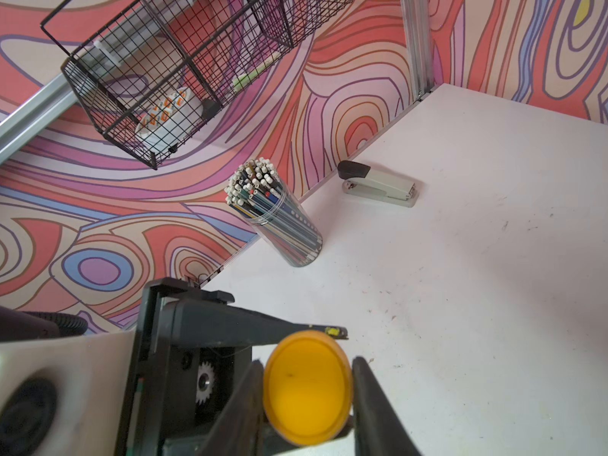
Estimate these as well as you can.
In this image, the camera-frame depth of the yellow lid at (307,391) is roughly 96 millimeters.
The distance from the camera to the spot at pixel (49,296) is 526 millimeters.
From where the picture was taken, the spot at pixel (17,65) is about 347 millimeters away.
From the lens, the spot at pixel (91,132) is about 422 millimeters away.
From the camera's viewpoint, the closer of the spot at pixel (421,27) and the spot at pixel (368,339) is the spot at pixel (368,339).
